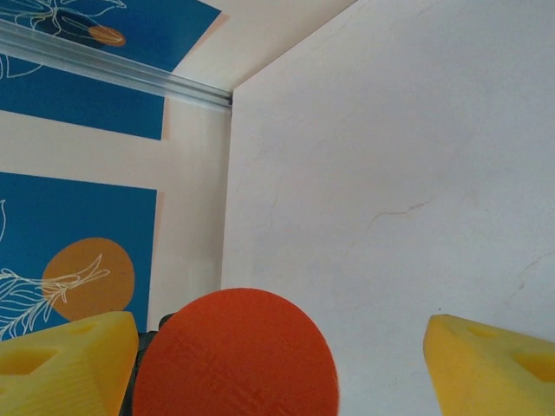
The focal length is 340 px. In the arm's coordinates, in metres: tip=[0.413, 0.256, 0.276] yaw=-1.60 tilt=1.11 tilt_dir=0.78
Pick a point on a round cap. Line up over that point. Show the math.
Round cap: at (234, 355)
Going straight down, the gripper lands at: (280, 329)
Offset right in the image ~ -0.002 m
Offset up in the image ~ -0.006 m
Image right, in the arm's axes = (cos(yaw), sin(yaw)) = (cos(-1.60), sin(-1.60)) = (-0.029, -1.000)
Image up, in the arm's axes = (-sin(yaw), cos(yaw)) = (1.000, -0.029)
Move = offset right * image right + offset up * image up = -0.002 * (-0.029, -1.000) + (-0.006) * (1.000, -0.029) = (-0.006, 0.002) m
Goal = tip + move = (0.413, 0.256) + (-0.006, 0.002) = (0.407, 0.258) m
Distance to move = sqrt((-0.006)**2 + 0.002**2) = 0.006 m
Lined up before the move (within 0.02 m)? 0.006 < 0.02, so yes
